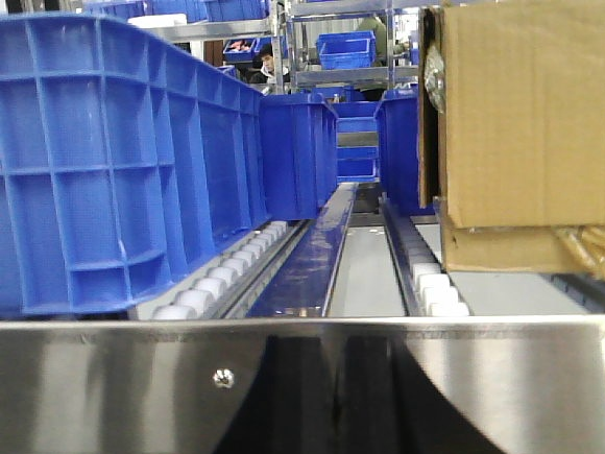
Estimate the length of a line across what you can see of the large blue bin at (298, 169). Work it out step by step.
Physical size ≈ 17.3 cm
Edge pixels: (297, 94), (299, 218)
Size in the image = √((299 − 297)² + (218 − 94)²) = 124 px
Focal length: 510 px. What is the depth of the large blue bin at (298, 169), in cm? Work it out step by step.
Distance from the camera = focal length × physical size / size in the image = 510 × 17.3 / 124 = 71.2 cm
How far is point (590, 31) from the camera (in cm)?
36.0
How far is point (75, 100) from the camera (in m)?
0.276
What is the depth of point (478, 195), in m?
0.379
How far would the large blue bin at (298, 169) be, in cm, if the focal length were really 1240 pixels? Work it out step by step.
Distance from the camera = focal length × physical size / size in the image = 1240 × 17.3 / 124 = 173.0 cm
